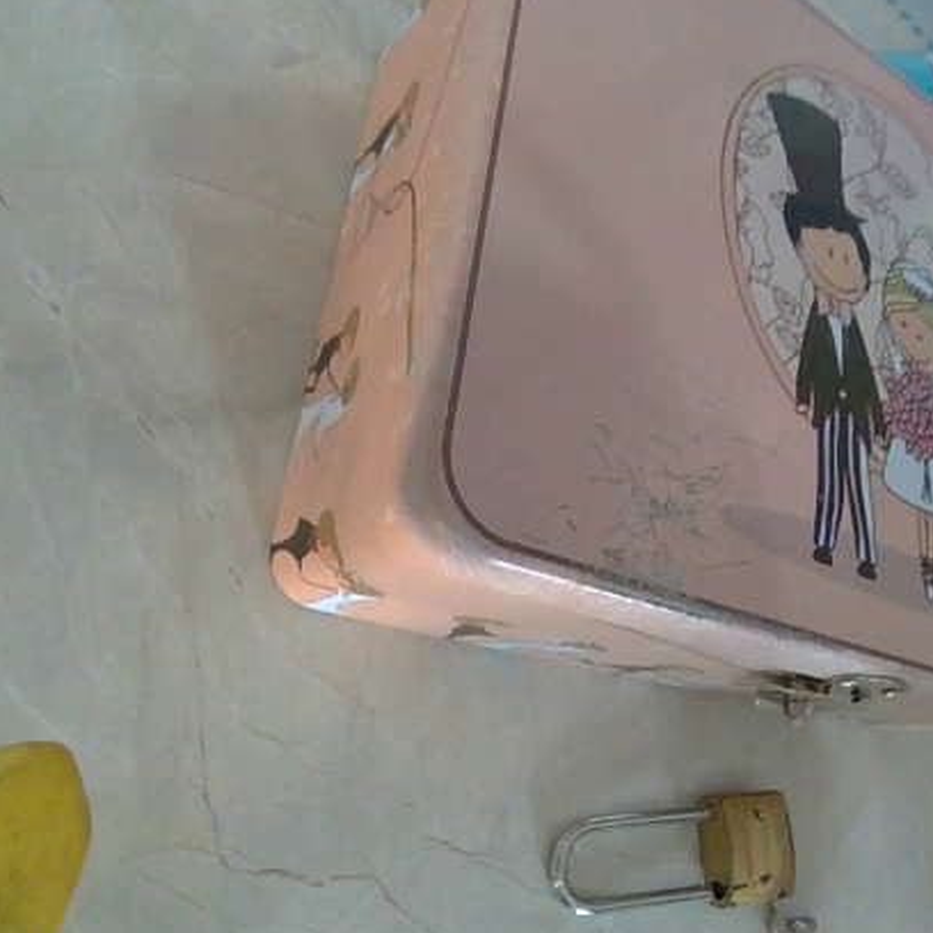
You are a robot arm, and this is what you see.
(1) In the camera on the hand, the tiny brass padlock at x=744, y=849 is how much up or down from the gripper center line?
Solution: Approximately 5 inches down.
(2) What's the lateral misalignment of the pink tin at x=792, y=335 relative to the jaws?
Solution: From here, 2 inches to the right.
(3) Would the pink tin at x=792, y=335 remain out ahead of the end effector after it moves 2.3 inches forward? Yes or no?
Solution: Yes.
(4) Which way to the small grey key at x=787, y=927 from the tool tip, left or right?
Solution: It's right for the small grey key at x=787, y=927.
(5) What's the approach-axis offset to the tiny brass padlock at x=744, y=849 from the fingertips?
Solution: That'd be 4 inches.
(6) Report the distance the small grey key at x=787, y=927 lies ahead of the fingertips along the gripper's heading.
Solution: 4 inches more.
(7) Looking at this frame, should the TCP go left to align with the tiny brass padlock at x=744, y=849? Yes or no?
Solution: No.
